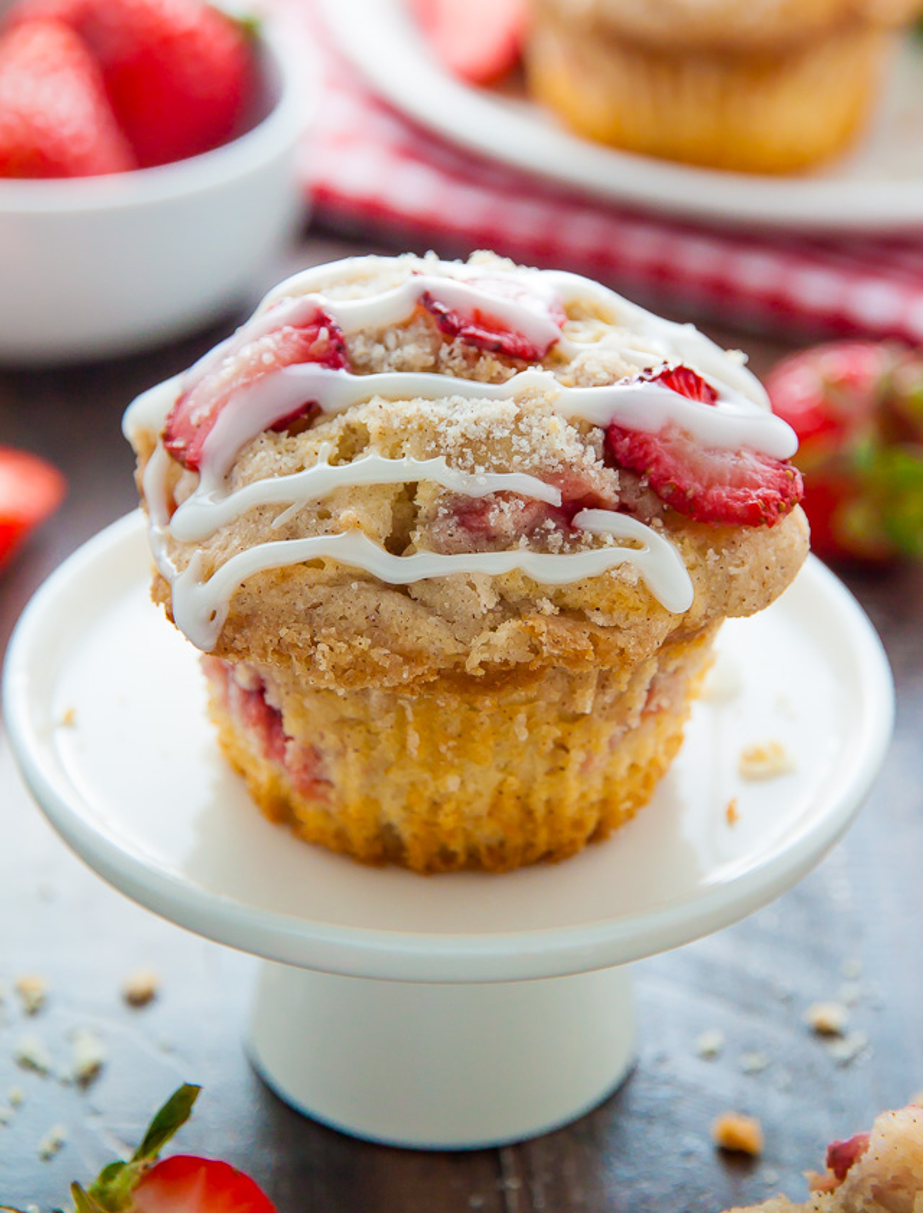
[request] Compute the real length of the cake stand pedestal base at x=443, y=1053. (Unit: millimeters)
[reply] 51 mm.
[request] What's the camera's distance to the muffin at x=460, y=548? (Unit: millimeters)
[reply] 252 mm.
[request] Please check if the muffin at x=460, y=548's width goes beyond 200 mm. (yes/no)
[reply] No.
[request] How far do you reckon the cake stand pedestal base at x=443, y=1053 is from the muffin at x=460, y=548? (Unit: millimeters)
[reply] 74 mm.
